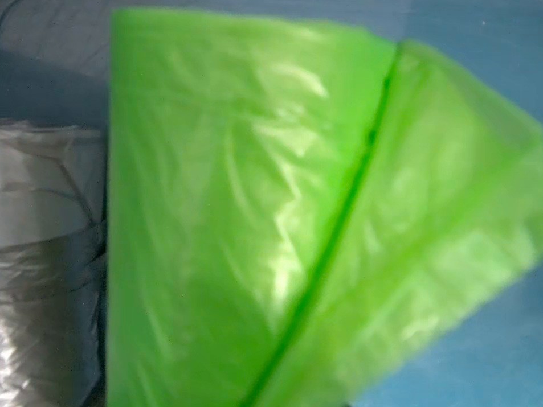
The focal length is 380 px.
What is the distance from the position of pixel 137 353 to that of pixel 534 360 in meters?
0.20

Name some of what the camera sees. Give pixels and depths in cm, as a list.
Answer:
- dark grey roll (5, 289): 8.6 cm

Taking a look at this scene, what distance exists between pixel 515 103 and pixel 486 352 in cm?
9.9

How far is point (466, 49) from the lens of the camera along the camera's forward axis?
15.4 centimetres

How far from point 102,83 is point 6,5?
0.122ft

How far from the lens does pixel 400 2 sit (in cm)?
14.2

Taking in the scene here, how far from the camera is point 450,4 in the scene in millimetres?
148

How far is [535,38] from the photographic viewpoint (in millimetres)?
161

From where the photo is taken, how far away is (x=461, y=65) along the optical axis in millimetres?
155

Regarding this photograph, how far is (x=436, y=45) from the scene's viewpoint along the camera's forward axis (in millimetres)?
150

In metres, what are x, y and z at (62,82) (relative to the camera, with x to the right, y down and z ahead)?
(-0.069, -0.037, 0.113)

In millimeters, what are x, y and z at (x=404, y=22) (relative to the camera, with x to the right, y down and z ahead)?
(48, -63, 144)

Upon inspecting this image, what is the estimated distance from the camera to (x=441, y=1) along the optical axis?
14.7 centimetres

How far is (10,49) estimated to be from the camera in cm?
10.7
